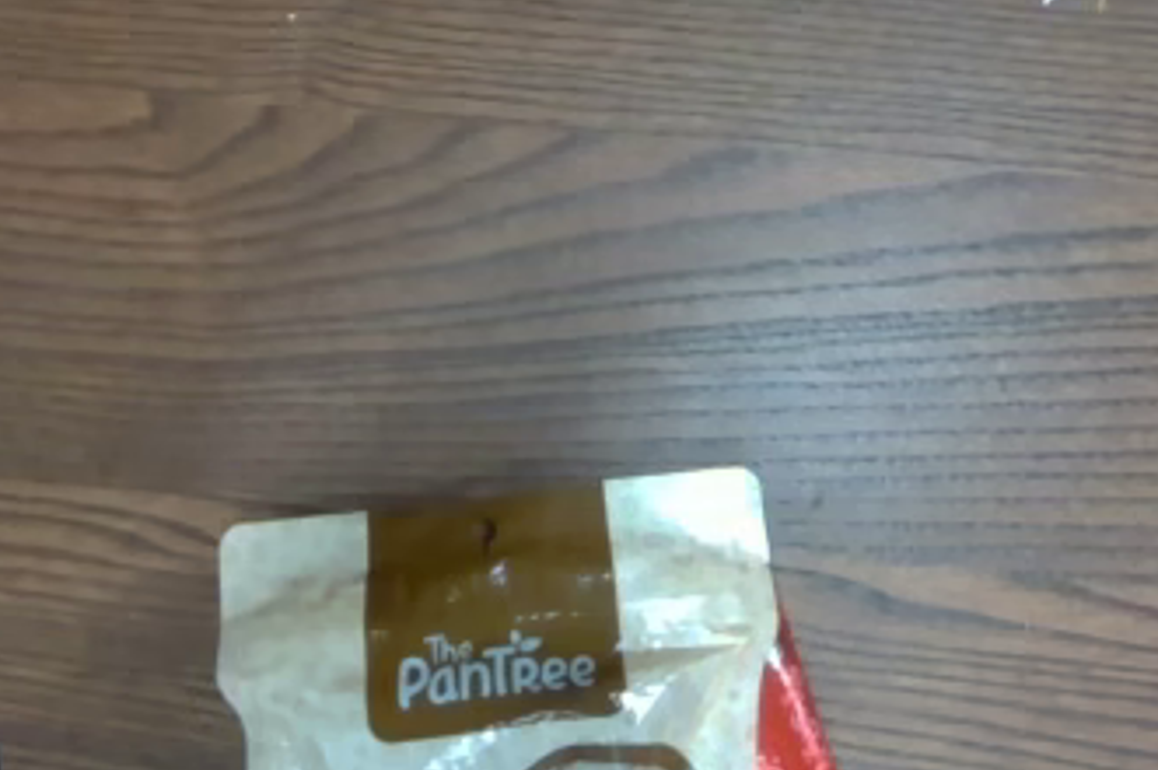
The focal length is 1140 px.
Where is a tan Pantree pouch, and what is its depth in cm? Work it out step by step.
Position in the image: (495, 649)
Endpoints: (246, 731), (753, 731)
Size in the image = 753 - 246 = 507 px
Actual size ≈ 14.2 cm
Distance from the camera = focal length × actual size / size in the image = 1140 × 14.2 / 507 = 31.9 cm
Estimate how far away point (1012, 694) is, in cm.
32.8
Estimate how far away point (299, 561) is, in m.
0.326
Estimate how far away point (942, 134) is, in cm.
34.4
